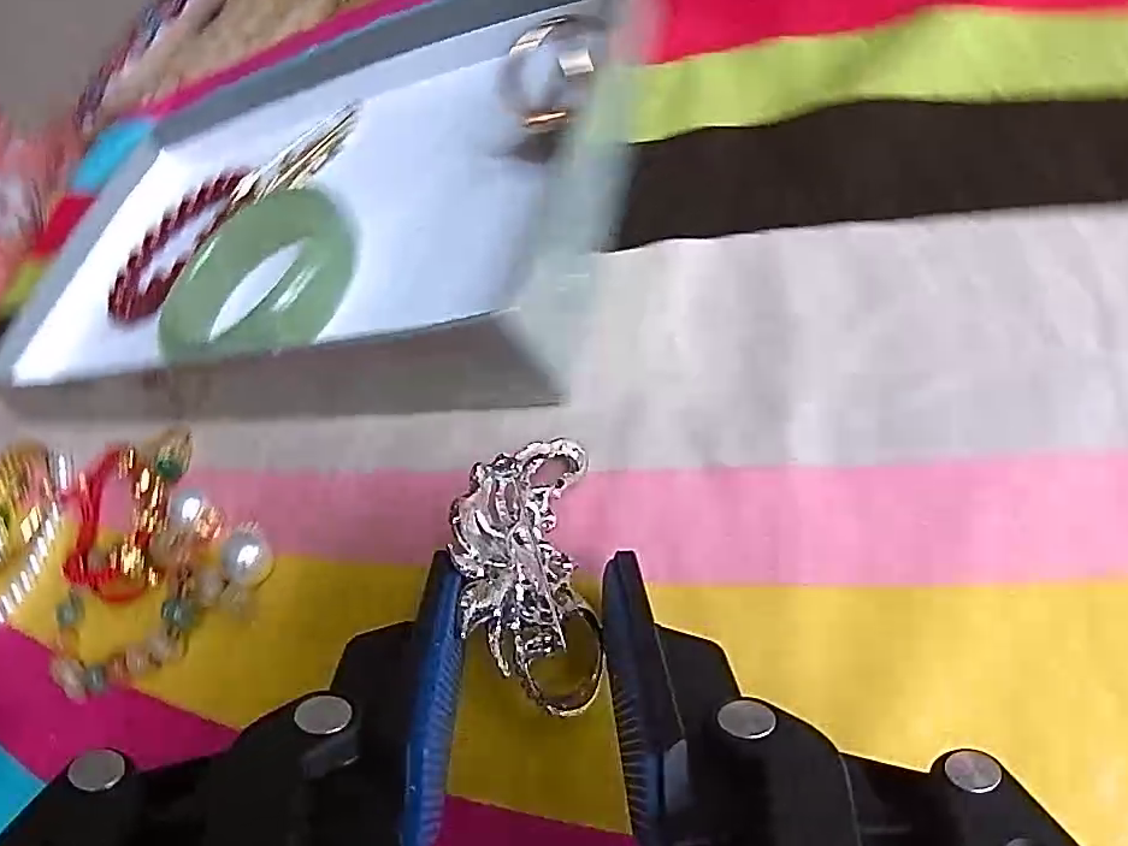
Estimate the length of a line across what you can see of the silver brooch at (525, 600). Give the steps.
Actual size ≈ 4.8 cm
Endpoints: (513, 454), (534, 703)
Size in pixels = √((534 - 513)² + (703 - 454)²) = 250 px
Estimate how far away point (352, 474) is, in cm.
17.9
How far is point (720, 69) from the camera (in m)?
0.210
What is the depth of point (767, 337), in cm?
14.9
